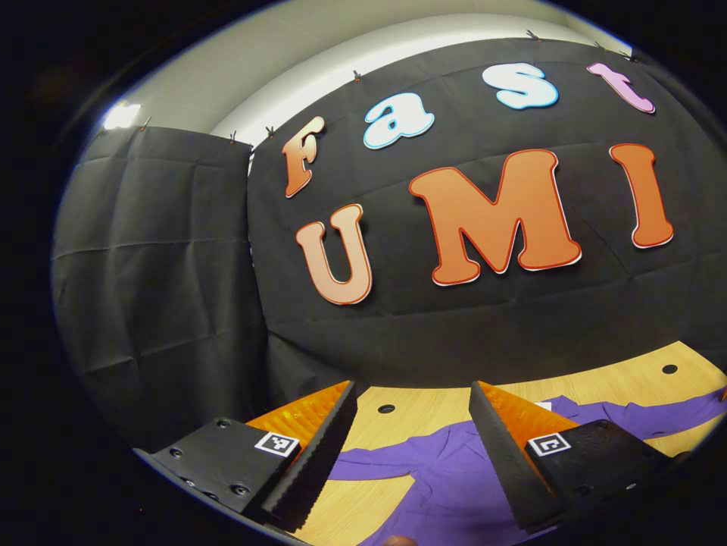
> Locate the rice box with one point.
I can't find the rice box in this picture.
> Estimate the camera's range to pixel (225, 194). Tell me briefly.
I'd estimate 95.4 cm.
> What's the depth to the wooden table at (412, 413)? Tell me briefly.
Approximately 59.4 cm.
